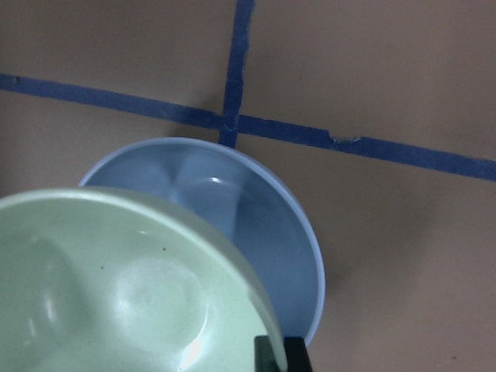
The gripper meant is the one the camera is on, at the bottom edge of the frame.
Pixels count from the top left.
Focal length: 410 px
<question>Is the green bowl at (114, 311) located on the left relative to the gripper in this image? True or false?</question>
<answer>true</answer>
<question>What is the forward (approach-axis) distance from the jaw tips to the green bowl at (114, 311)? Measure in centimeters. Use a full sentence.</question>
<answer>Counting only the direction the gripper points, the green bowl at (114, 311) is ahead of the jaw tips by 3.0 centimeters.</answer>
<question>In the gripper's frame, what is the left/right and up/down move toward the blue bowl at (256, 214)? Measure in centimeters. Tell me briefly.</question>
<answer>Move the gripper 0.8 centimeters left and 4.9 centimeters up.</answer>
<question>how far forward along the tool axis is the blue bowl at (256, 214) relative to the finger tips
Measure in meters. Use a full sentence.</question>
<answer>Counting only the direction the gripper points, the blue bowl at (256, 214) is ahead of the jaw tips by 0.077 meters.</answer>
